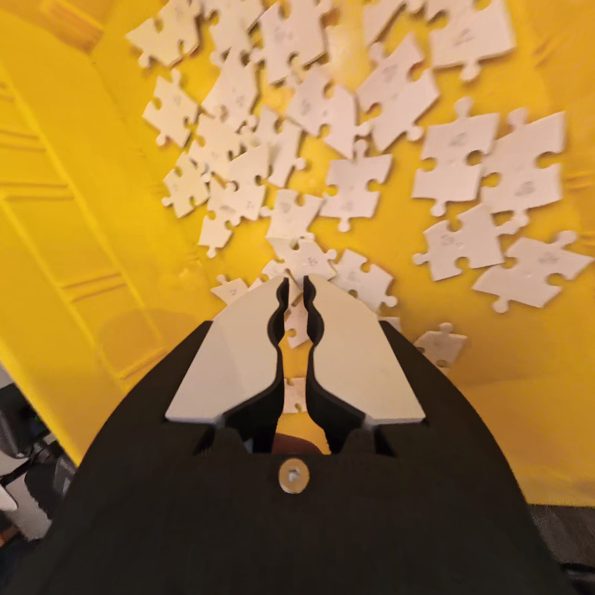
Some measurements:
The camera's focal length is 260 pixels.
Now find how far the spot at pixel (386, 173) is from the spot at pixel (306, 253).
A. 1.9 cm
B. 5.4 cm
C. 3.2 cm
D. 1.1 cm
B. 5.4 cm

is the spot at pixel (575, 345) nearer to camera compared to the spot at pixel (587, 139)
A. No
B. Yes
A. No

Determine the distance from the spot at pixel (575, 345) to the spot at pixel (68, 400).
A. 21.3 cm
B. 33.0 cm
A. 21.3 cm

Determine whether the spot at pixel (419, 259) or the spot at pixel (37, 478) is closer to the camera.
A. the spot at pixel (37, 478)
B. the spot at pixel (419, 259)
B. the spot at pixel (419, 259)

